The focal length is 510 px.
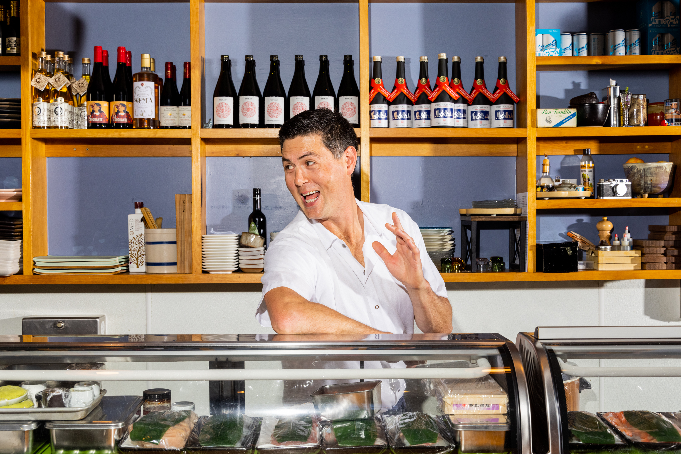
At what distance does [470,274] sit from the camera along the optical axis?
202cm

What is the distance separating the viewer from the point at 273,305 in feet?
4.16

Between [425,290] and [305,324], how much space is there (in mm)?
349

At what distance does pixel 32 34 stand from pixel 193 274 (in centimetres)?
116

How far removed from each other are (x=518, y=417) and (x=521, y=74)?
5.44 ft

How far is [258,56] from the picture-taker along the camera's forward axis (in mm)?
2277

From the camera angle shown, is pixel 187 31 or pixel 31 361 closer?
pixel 31 361

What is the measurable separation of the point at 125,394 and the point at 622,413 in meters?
0.93

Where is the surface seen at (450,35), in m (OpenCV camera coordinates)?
(0.49, -0.85, 2.29)

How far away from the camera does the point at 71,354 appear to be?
0.92m

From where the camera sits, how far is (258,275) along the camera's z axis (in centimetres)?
201

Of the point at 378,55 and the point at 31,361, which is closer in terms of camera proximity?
the point at 31,361

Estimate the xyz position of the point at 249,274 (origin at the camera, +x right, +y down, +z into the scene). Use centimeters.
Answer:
(-36, 19, 202)

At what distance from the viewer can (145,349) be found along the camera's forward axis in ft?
3.04

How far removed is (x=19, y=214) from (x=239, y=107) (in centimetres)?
111

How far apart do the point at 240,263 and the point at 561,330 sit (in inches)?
53.8

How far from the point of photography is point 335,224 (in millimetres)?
1588

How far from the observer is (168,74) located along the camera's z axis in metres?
2.17

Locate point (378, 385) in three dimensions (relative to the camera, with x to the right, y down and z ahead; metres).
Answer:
(0.07, 0.29, 0.94)

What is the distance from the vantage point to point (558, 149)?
2291 mm
